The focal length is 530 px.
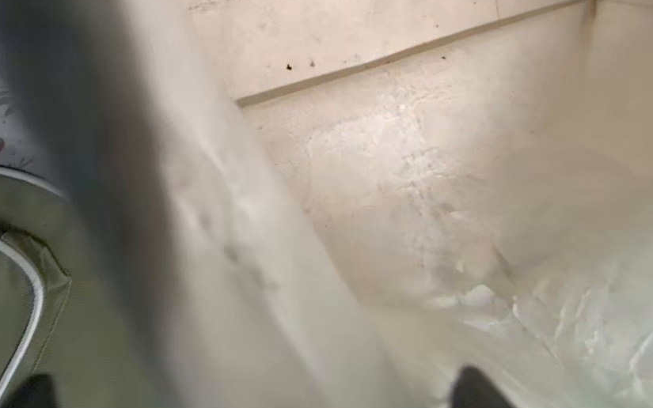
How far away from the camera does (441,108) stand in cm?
30.8

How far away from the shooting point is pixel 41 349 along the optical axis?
27.0 centimetres

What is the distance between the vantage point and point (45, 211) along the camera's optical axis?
0.270m

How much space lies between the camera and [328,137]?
0.284 m

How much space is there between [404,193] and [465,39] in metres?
0.095

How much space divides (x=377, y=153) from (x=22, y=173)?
191mm

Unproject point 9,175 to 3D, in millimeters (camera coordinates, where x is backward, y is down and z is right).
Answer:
(-265, -14, -169)

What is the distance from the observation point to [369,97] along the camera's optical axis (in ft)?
0.959

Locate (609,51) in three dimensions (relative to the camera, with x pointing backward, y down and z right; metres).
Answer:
(-0.332, -0.087, 0.165)

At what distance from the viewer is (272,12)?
0.860 ft

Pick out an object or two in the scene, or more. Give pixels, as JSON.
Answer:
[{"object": "bag", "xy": [81, 51]}]

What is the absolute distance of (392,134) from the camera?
0.297m

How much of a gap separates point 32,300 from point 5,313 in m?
0.014

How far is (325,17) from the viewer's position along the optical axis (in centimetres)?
27.4
